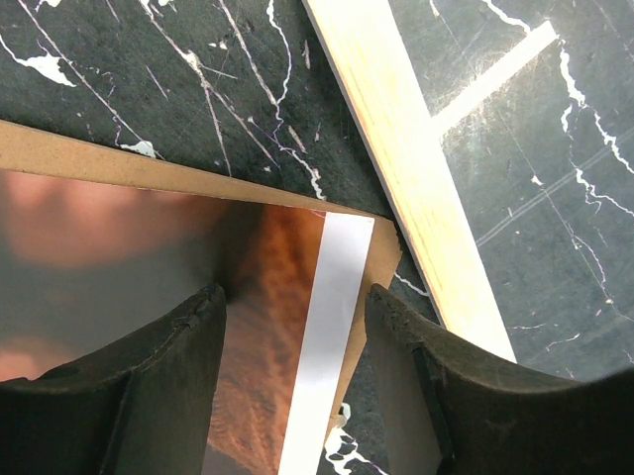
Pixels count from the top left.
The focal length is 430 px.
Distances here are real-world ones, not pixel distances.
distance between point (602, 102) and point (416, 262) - 2.9 inches.
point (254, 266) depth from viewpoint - 5.8 inches.
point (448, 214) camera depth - 5.4 inches.
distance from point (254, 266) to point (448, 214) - 2.6 inches.
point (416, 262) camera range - 5.7 inches.
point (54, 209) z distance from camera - 5.3 inches.
